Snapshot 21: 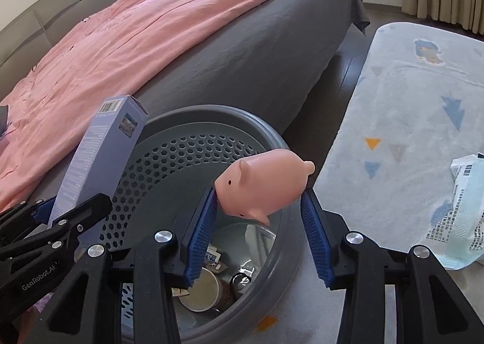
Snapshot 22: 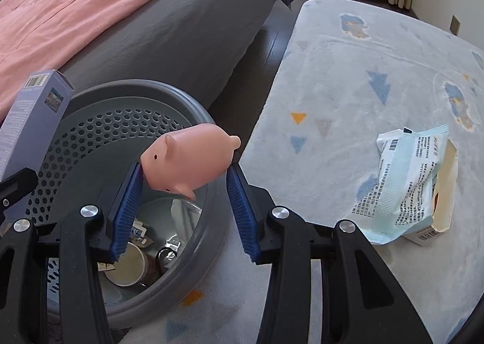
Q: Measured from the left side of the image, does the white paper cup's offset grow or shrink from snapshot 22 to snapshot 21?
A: Grow
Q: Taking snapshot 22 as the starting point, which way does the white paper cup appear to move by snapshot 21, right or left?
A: Right
